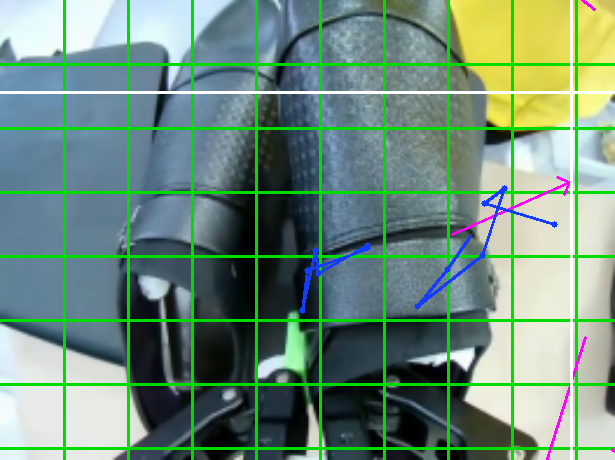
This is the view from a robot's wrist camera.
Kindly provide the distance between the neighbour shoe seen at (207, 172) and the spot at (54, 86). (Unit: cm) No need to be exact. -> 20 centimeters
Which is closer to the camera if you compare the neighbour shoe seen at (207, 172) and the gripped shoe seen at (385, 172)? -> the gripped shoe
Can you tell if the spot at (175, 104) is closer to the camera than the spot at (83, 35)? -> yes
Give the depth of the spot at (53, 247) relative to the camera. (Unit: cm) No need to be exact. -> 24 centimeters
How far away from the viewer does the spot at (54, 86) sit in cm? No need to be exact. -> 22 centimeters
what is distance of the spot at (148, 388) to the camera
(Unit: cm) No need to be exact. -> 18 centimeters
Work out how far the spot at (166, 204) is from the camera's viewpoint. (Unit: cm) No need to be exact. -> 14 centimeters
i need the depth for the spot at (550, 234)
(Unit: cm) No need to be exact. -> 32 centimeters
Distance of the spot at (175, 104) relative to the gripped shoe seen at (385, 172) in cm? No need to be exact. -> 13 centimeters
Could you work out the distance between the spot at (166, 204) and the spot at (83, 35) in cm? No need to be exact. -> 193 centimeters
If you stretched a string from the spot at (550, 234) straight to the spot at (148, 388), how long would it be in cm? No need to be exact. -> 39 centimeters
